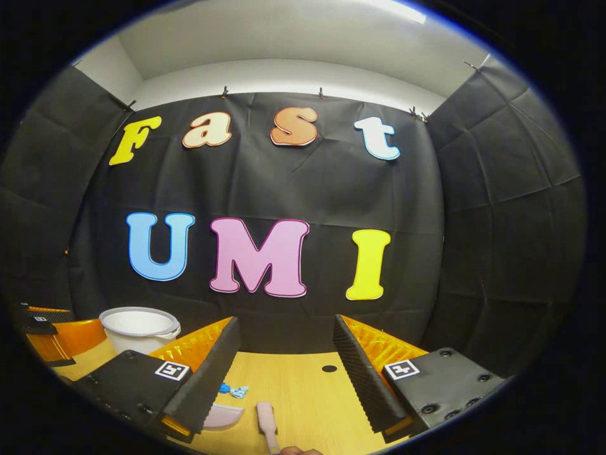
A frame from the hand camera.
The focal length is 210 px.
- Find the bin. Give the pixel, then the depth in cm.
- column 139, row 328, 36.1 centimetres
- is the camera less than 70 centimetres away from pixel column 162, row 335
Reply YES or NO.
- YES
